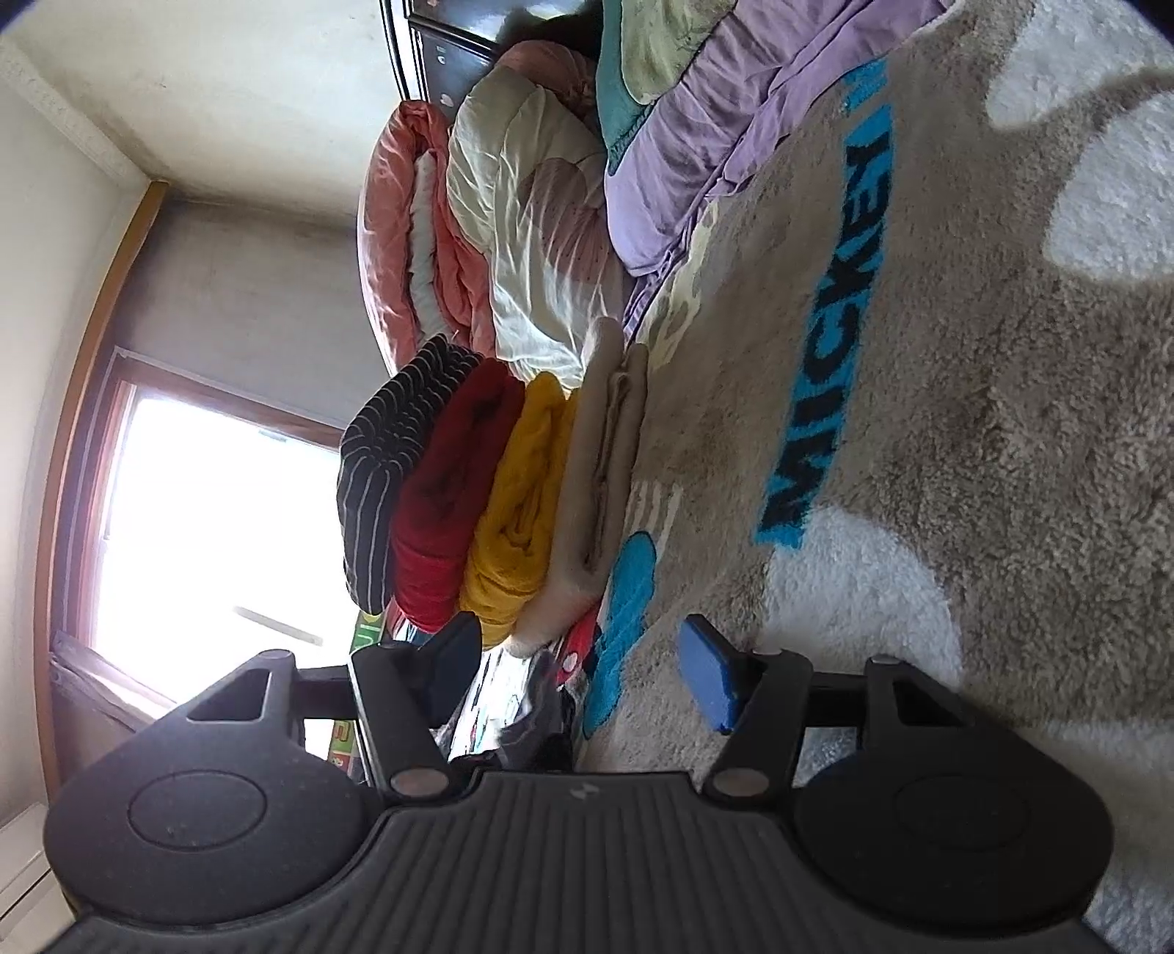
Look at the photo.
Calculate the distance from the lilac sheet at <768, 61> to the garment at <446, 492>.
A: 325 millimetres B: 163 millimetres
A
What is the length of the garment at <446, 492> at its widest or tallest, whichever is longer?
A: 359 millimetres B: 212 millimetres
B
How about the garment at <446, 492>, does it exceed 96 millimetres across?
A: Yes B: No
B
How far is the garment at <446, 492> from where the picture was taken?
A: 344 millimetres B: 706 millimetres
A
